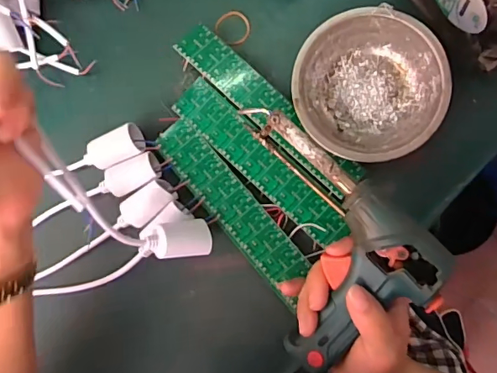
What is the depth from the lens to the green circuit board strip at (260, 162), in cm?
42.6
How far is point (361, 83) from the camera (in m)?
0.397
